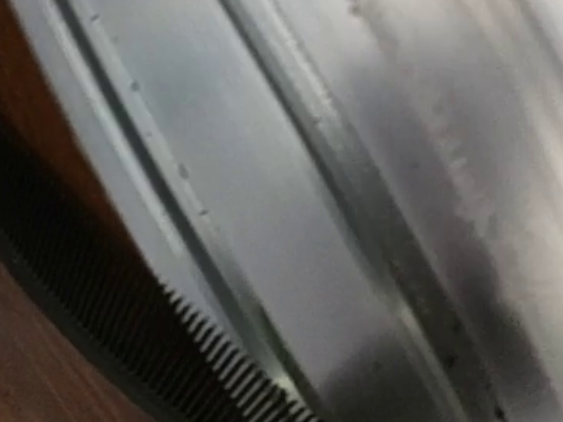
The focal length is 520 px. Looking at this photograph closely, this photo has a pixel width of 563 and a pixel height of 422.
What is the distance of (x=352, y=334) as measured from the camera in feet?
0.27

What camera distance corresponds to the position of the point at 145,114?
0.09 meters

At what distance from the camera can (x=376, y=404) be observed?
3.35 inches

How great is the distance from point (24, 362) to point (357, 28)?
126 millimetres

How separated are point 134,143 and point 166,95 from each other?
12 millimetres

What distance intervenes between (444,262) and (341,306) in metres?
0.02

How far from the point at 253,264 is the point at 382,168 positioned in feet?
0.09

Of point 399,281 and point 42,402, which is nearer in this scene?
point 399,281

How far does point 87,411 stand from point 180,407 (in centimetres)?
4.4

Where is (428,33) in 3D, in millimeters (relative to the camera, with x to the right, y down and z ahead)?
(19, -23, 63)

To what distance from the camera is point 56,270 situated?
103mm

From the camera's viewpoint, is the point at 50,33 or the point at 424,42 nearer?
the point at 424,42

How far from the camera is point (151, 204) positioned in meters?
0.09

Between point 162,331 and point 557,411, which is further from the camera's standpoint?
point 162,331

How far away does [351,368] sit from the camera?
8.5cm

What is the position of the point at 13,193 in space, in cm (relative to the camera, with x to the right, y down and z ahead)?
(-6.0, -0.4, 10.6)

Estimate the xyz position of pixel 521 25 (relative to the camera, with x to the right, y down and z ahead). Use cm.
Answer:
(3.0, -2.3, 5.7)

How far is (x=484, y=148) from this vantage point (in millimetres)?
65

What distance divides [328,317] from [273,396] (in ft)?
0.07

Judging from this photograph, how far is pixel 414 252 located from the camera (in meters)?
0.07

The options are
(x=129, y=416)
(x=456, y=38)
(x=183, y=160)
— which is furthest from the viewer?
(x=129, y=416)

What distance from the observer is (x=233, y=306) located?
0.306ft

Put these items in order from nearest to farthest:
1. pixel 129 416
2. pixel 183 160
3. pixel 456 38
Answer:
pixel 456 38
pixel 183 160
pixel 129 416
